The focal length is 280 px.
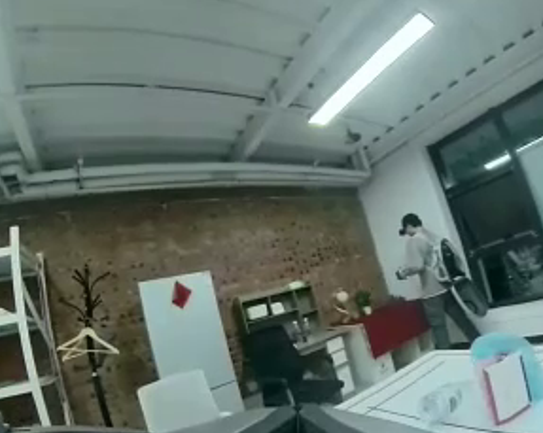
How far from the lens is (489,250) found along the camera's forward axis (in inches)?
108.25

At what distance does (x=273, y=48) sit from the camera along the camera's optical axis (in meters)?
2.020

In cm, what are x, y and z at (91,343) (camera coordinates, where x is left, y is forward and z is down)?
(125.4, 168.0, 81.7)

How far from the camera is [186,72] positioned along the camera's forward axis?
2.046 m

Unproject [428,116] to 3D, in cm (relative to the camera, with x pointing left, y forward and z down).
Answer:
(-175.9, 300.2, -120.5)

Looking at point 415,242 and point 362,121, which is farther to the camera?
point 362,121

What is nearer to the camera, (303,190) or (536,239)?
(536,239)

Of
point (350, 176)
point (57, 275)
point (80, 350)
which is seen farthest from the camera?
point (350, 176)

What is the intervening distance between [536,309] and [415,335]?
134.0 centimetres

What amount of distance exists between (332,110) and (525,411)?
2269 millimetres

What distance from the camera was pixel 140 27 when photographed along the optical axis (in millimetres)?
1594

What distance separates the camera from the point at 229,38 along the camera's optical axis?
1861mm

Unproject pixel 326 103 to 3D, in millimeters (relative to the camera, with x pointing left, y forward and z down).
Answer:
(-408, 2165, -883)

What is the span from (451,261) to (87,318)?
3380 millimetres

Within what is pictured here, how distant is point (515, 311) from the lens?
7.576 feet

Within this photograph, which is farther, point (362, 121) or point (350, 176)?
point (350, 176)

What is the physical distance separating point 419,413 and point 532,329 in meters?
2.834

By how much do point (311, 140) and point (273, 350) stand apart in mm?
2372

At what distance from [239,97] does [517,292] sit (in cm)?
345.4

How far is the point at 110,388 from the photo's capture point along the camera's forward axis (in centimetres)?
189.6

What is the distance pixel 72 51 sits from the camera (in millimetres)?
1563

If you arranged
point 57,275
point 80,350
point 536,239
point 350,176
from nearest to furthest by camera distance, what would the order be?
point 80,350 < point 57,275 < point 536,239 < point 350,176

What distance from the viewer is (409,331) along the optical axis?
270.5cm
